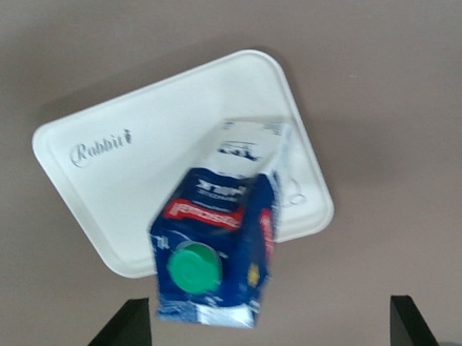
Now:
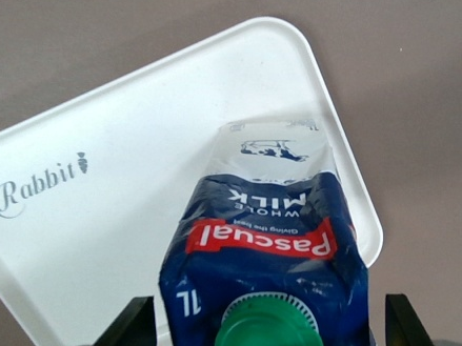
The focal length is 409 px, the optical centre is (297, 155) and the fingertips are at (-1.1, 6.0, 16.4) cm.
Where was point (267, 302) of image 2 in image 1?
[197, 247]
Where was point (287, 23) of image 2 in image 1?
[268, 56]
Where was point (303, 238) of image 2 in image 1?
[230, 216]
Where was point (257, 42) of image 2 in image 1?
[246, 67]
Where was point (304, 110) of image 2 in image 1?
[278, 115]
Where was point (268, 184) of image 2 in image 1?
[227, 177]
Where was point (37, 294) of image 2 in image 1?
[97, 216]
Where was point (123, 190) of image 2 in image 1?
[153, 157]
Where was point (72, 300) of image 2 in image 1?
[118, 222]
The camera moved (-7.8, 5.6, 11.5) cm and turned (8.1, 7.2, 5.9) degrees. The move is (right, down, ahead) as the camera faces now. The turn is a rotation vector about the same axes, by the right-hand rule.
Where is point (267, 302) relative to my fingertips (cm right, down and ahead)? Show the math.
Same point in image 1: (197, 247)
Lens distortion: small
Corrected for the turn = (197, 247) rotated by (-8.1, -7.2, -5.9) degrees = (149, 329)
Parallax in x = 149 - 267 = -118 px
Pixels from centre = 149 - 297 = -148 px
Depth = (focal length × move right - pixels from centre × move ahead) / parallax = (409 × (-7.8) - (-148) × 11.5) / (-118) = (-3190.2 - (-1702)) / (-118) = -1488.2 / (-118) = 12.6 cm
Right of the camera = (x - centre x) × depth / focal length = (267 - 297) × 12.6 / 409 = -0.9 cm
Down from the camera = (y - centre y) × depth / focal length = (302 - 155) × 12.6 / 409 = 4.5 cm
Offset = (right, down, depth) - fingertips = (-0.9, 4.5, 12.6) - (-1.1, 6.0, 16.4) = (0.2, -1.5, -3.8) cm
Is that point where the fingertips would close? no
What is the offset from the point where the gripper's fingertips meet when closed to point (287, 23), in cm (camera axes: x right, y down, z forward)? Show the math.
Same point in image 1: (268, 56)
Lens distortion: small
Corrected for the turn = (268, 56) rotated by (-8.1, -7.2, -5.9) degrees = (210, 120)
Parallax in y = 120 - 23 = 97 px
Pixels from centre = 120 - 155 = -35 px
Depth = (focal length × move down - pixels from centre × move ahead) / parallax = (409 × 5.6 - (-35) × 11.5) / 97 = (2290.4 - (-402.5)) / 97 = 2692.9 / 97 = 27.8 cm
Right of the camera = (x - centre x) × depth / focal length = (287 - 297) × 27.8 / 409 = -0.7 cm
Down from the camera = (y - centre y) × depth / focal length = (23 - 155) × 27.8 / 409 = -9.0 cm
Offset = (right, down, depth) - fingertips = (-0.7, -9.0, 27.8) - (-1.1, 6.0, 16.4) = (0.4, -15.0, 11.4) cm
Is that point where the fingertips would close? no
